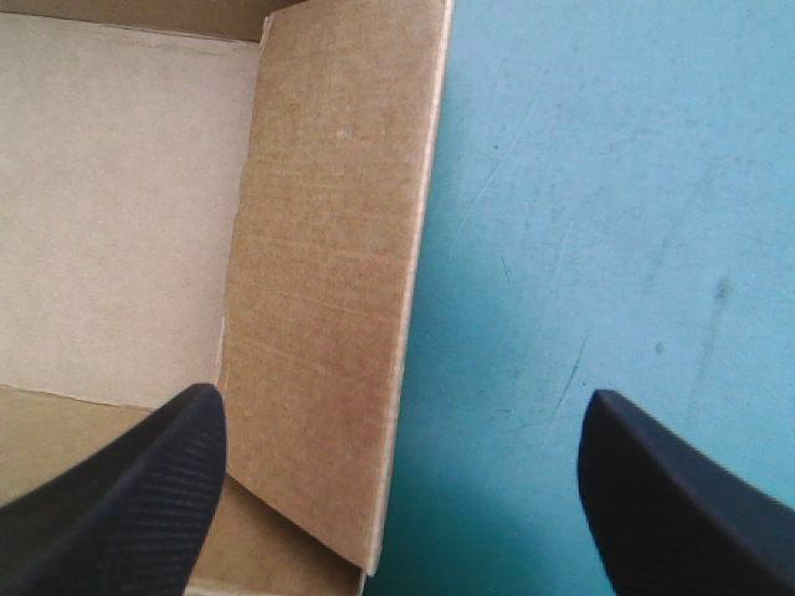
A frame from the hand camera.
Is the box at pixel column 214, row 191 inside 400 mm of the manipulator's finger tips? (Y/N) Y.
